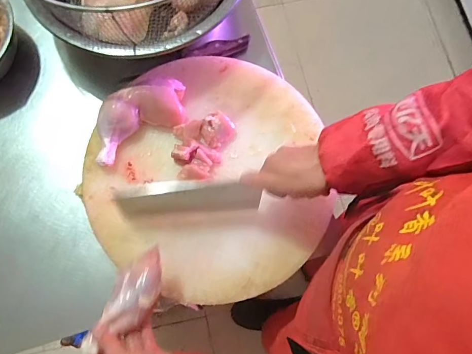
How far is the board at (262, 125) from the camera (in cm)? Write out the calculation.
Edges: (79, 196), (335, 196)
Physical size ≈ 41.9 cm
Size in pixels = 335 - 79 = 256 px
Focal length ≈ 370 px
Distance from the camera = focal length · physical size / size in pixels = 370 · 41.9 / 256 = 60.6 cm
